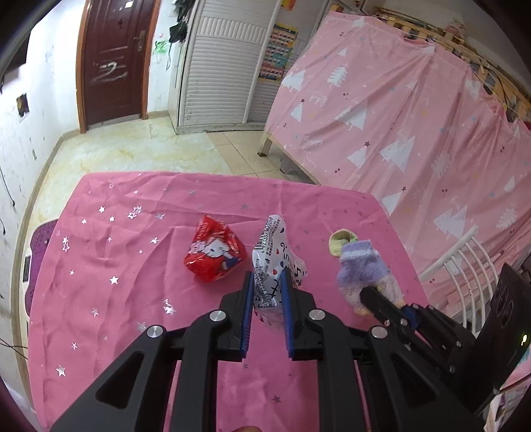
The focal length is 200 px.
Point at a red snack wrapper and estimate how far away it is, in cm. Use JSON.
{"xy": [214, 251], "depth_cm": 19.2}
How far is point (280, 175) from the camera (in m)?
1.730
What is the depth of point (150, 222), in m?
0.224
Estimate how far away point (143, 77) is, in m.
1.495
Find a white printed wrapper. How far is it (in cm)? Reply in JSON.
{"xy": [271, 252], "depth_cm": 12.9}
